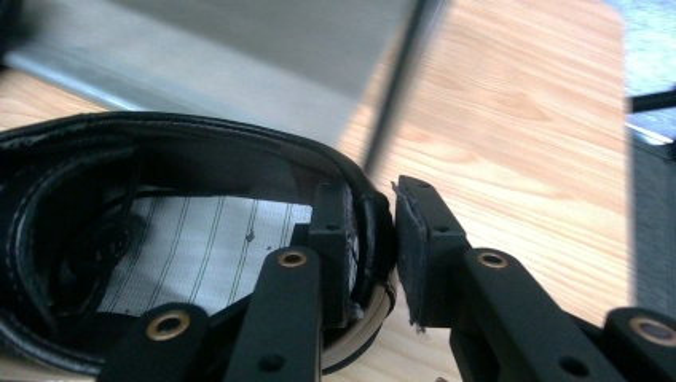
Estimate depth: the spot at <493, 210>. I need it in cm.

21.3 cm from the camera.

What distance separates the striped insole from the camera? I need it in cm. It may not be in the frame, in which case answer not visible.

Roughly 17.8 cm.

